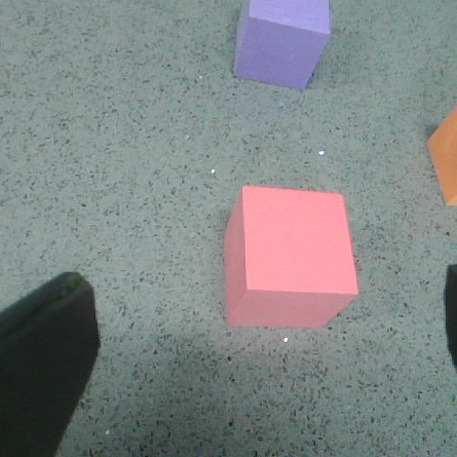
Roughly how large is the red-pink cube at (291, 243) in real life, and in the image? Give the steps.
Physical size ~ 8.2 cm
Endpoints: (291, 189), (291, 326)
Apparent size = 326 - 189 = 137 px
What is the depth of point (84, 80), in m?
0.367
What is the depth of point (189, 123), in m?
0.369
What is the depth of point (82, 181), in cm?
32.4
